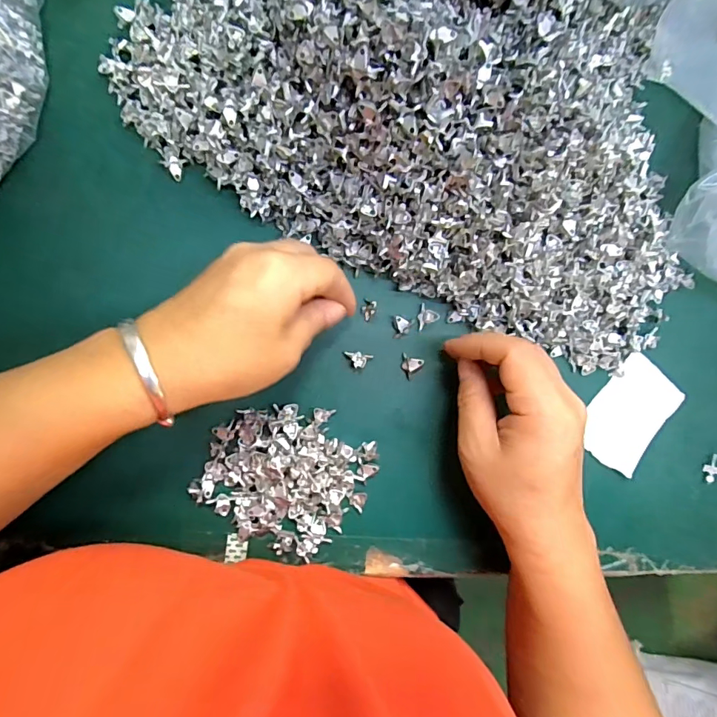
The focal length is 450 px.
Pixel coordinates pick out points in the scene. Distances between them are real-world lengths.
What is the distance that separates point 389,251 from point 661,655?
1216 mm

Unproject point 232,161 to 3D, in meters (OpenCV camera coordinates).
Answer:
(-0.073, -0.115, 0.265)

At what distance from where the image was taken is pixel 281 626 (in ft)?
0.61

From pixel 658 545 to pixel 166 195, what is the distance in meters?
0.40

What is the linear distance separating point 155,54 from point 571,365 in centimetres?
32.1

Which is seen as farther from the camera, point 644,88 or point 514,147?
point 644,88

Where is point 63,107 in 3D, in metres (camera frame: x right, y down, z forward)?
(-0.172, -0.146, 0.265)

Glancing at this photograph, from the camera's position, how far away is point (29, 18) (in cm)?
25.5

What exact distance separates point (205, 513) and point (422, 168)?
0.24 m

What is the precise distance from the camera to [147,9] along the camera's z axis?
0.27m

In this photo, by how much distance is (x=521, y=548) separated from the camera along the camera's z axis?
241 millimetres

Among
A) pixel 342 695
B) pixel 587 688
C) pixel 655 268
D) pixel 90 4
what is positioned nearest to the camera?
pixel 342 695

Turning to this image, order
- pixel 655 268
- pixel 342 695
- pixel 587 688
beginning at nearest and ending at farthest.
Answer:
pixel 342 695 → pixel 587 688 → pixel 655 268

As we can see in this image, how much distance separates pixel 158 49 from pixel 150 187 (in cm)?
7.4

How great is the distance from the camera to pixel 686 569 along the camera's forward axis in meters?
0.33

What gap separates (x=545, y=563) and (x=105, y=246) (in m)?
0.30

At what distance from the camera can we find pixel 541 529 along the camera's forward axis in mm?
233

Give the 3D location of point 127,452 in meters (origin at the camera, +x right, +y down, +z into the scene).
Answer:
(-0.139, 0.057, 0.273)

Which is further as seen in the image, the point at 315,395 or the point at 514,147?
the point at 315,395

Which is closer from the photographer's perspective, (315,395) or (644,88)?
(315,395)

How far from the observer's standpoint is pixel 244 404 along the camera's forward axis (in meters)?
0.28

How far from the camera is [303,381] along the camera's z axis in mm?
290

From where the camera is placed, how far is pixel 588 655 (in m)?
0.24
